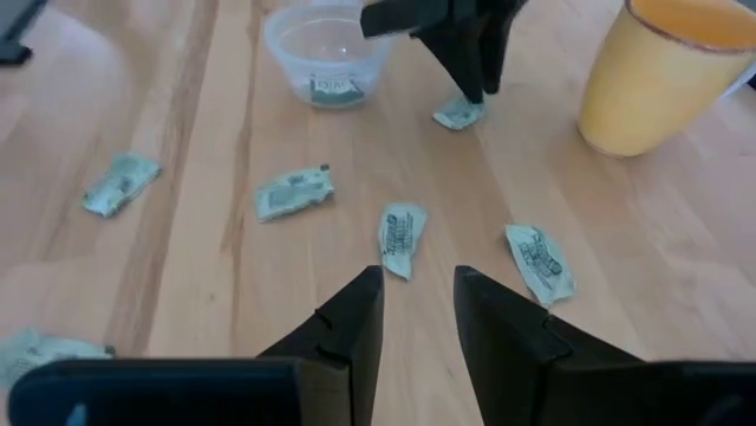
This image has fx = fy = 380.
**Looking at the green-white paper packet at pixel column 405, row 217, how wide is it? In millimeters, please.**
roughly 26 mm

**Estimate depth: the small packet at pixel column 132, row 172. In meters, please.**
roughly 0.278 m

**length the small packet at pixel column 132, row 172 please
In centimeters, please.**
roughly 5.1 cm

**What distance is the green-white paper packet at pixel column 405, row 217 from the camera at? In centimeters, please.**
roughly 26.6 cm

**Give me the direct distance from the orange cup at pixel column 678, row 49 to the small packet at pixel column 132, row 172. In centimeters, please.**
roughly 37.4 cm

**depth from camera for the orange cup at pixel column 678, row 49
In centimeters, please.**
roughly 23.0 cm

